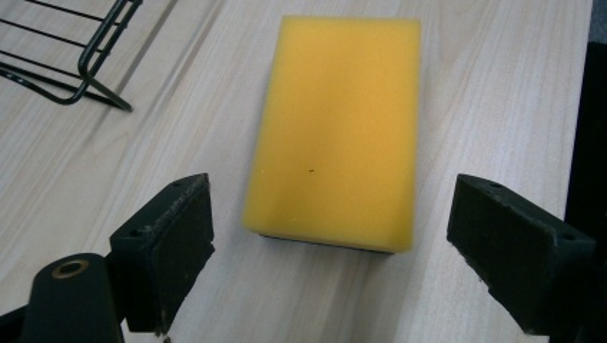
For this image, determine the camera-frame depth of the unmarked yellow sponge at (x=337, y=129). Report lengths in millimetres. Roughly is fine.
135mm

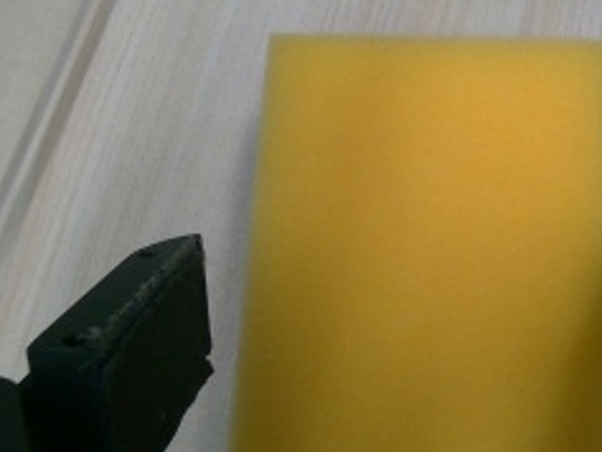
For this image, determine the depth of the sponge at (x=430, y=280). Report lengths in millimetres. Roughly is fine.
98mm

